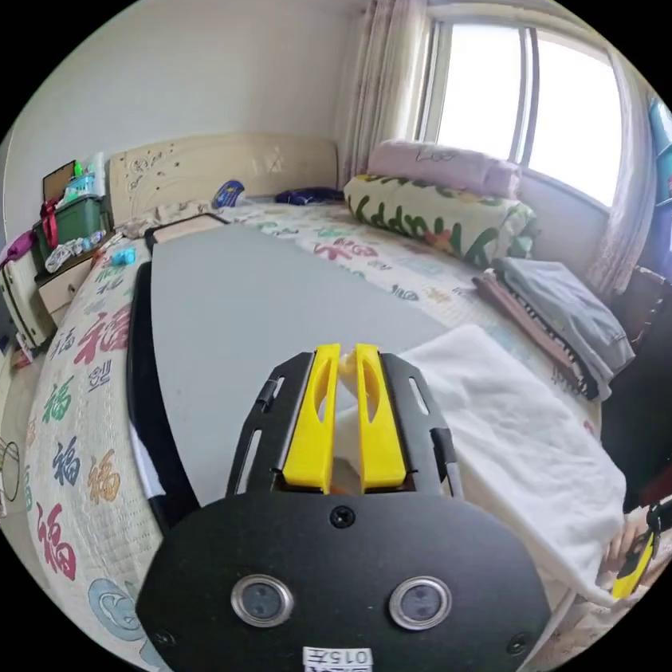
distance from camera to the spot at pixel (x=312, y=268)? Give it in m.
0.895 metres.
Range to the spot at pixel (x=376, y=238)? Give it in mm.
1423 millimetres.
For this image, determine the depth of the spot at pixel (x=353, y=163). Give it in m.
2.598 metres.
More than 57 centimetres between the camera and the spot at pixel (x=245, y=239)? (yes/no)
Yes.
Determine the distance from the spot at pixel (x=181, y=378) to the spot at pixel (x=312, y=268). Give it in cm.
64.7 centimetres.
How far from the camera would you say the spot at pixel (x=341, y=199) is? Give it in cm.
271.8 centimetres.
